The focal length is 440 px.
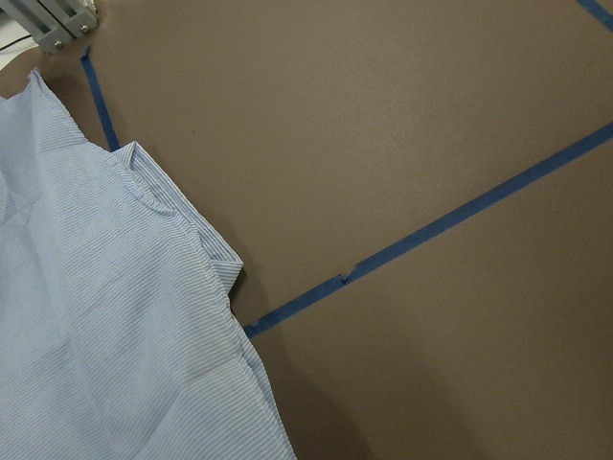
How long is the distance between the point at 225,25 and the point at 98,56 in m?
0.143

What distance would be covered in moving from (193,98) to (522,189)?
28.8 cm

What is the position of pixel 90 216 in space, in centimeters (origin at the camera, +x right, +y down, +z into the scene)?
(-17.8, -1.0, 36.3)

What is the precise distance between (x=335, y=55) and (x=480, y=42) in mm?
117

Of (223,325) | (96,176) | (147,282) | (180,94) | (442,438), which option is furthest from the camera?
(180,94)

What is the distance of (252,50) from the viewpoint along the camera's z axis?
1.342ft

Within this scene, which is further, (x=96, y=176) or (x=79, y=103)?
(x=79, y=103)

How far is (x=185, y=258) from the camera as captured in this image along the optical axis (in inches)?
12.59

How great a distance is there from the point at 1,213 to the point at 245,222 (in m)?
0.258

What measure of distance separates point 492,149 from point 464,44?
98 millimetres

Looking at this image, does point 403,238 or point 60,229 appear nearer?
point 403,238

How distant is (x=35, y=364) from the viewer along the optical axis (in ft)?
1.156

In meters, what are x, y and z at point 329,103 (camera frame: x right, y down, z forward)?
(0.018, -0.103, 0.367)

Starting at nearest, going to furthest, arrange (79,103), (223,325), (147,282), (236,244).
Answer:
(223,325), (147,282), (236,244), (79,103)

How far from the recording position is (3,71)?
491mm

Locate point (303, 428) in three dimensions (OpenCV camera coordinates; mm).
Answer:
(-3, 129, 285)

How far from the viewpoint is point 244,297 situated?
12.90 inches

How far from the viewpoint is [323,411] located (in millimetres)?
285

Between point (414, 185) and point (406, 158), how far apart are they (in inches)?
0.91

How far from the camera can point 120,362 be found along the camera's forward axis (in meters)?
0.309

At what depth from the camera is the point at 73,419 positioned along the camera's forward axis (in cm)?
32.3

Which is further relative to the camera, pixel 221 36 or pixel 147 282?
pixel 221 36

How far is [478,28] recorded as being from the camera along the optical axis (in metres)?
0.356
